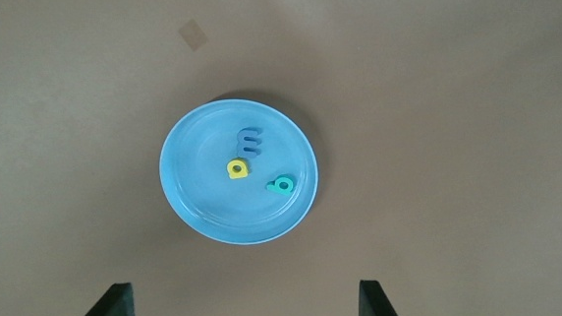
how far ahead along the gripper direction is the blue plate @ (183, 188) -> Approximately 13 inches.
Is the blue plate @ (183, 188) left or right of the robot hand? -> Left for the blue plate @ (183, 188).
